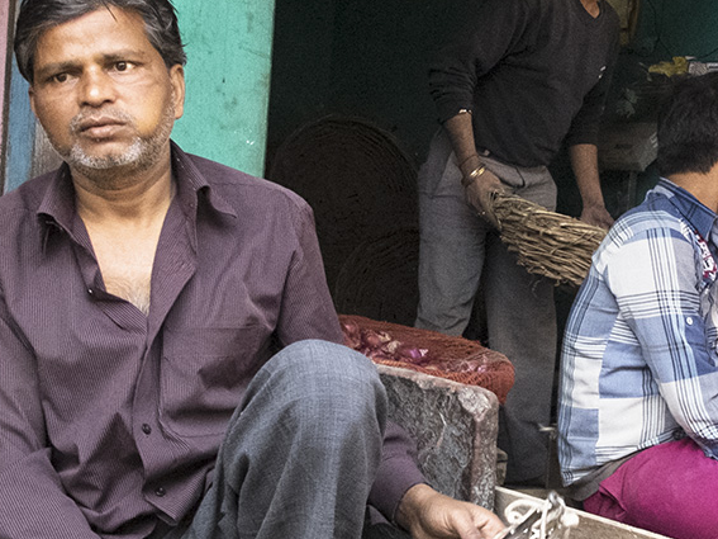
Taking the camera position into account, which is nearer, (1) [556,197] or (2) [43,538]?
(2) [43,538]

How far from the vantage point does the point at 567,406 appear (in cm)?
307

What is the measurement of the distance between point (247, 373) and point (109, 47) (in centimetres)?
62

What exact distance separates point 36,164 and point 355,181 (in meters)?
3.08

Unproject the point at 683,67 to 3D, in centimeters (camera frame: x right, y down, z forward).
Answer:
(127, -79, 491)

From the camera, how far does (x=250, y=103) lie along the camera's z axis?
296 cm

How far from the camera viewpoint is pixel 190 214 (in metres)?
2.29

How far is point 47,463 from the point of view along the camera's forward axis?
6.77ft

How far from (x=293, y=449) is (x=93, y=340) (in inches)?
16.9

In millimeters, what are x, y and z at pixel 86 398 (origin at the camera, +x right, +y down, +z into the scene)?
(-459, 219, 2149)

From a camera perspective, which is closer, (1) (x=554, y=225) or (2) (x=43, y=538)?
(2) (x=43, y=538)

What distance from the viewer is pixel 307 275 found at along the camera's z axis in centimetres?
235

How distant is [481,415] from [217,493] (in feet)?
1.92

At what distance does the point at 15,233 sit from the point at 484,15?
240 centimetres

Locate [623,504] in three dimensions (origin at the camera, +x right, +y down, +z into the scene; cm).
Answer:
(62, 55, 292)

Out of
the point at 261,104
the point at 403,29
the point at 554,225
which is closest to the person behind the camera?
the point at 261,104

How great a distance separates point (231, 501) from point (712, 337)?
60.4 inches

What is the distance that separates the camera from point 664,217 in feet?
9.74

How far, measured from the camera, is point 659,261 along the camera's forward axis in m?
2.88

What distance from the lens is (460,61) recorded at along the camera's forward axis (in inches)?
166

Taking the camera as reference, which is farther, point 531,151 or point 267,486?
point 531,151

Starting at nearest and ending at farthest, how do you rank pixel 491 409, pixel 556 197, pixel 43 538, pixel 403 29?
pixel 43 538 < pixel 491 409 < pixel 556 197 < pixel 403 29

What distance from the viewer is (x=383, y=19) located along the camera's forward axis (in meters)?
6.37
